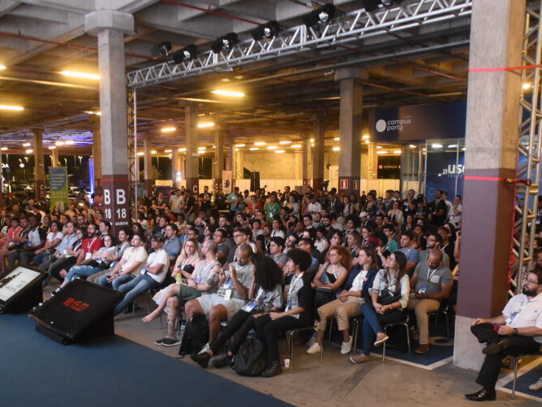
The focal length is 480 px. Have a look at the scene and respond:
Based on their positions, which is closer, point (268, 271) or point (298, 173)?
point (268, 271)

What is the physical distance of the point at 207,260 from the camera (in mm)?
5895

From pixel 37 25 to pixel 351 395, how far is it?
1065cm

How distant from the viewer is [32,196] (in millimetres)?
25134

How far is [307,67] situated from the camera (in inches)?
547

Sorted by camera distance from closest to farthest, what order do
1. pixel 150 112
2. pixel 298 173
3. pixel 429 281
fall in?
pixel 429 281, pixel 150 112, pixel 298 173

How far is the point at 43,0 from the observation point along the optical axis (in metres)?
8.51

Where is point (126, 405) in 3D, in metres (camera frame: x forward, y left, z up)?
(3.20, 0.99, -1.39)

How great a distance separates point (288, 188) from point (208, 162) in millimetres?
34842

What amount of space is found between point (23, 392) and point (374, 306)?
335 cm

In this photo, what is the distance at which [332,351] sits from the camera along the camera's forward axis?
533cm

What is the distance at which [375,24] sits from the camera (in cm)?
796

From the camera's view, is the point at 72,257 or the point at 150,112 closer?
the point at 72,257

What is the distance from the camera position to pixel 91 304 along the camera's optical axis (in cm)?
456

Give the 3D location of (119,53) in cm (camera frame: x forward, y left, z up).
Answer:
(976, 310, 306)

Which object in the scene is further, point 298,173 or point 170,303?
point 298,173

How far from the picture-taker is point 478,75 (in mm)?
4721

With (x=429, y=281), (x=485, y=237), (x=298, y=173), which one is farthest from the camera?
(x=298, y=173)

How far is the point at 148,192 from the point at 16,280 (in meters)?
18.9

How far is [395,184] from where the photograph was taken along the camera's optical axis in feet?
91.2

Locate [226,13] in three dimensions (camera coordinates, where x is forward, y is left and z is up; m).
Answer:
(9.59, 0.90, 3.76)

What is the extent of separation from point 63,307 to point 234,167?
3780cm

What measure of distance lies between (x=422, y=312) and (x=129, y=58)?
38.0 feet
